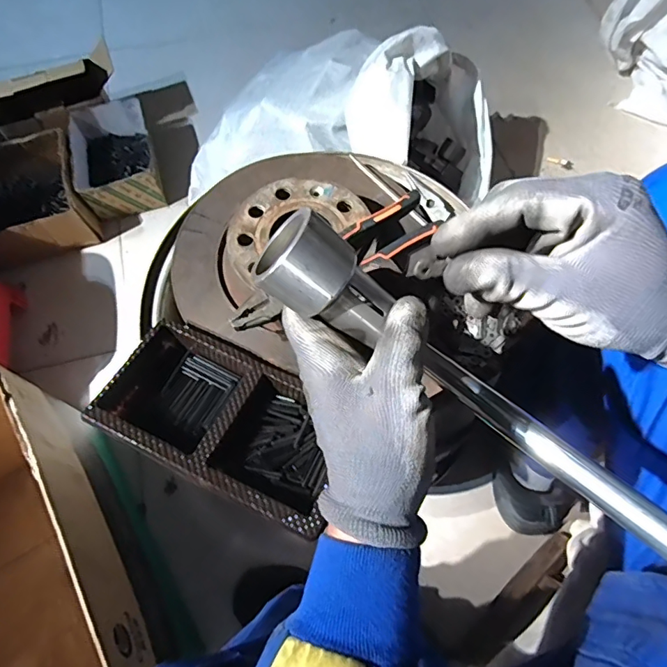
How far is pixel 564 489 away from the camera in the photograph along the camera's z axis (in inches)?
25.00

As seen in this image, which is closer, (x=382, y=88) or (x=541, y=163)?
(x=382, y=88)

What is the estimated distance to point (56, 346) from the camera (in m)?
0.830

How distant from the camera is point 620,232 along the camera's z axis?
215 millimetres

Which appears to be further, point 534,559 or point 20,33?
point 20,33

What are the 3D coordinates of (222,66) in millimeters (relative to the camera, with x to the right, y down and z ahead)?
(-258, -623, 1125)

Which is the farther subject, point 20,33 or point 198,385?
point 20,33

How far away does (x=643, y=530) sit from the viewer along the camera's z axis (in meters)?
0.247

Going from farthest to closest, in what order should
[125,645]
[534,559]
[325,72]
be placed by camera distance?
[325,72], [534,559], [125,645]

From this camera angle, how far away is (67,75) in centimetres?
84.6

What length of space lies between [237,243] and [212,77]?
83.3cm

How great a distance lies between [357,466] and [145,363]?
0.984ft

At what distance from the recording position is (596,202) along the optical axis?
21.3cm

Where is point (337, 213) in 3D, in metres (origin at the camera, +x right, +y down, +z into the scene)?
(0.004, -0.121, 0.489)

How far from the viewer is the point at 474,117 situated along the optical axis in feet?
2.825

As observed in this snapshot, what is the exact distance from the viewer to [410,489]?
0.767 ft

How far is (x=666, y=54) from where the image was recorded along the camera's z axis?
37.58 inches

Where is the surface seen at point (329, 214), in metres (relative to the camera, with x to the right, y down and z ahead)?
(-0.004, -0.121, 0.491)

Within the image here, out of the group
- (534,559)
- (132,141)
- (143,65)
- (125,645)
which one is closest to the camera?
(125,645)

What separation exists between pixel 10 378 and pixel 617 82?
4.199ft

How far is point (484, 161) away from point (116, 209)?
0.681 metres

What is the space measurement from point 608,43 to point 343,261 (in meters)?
1.127

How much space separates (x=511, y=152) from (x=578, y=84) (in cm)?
27.6
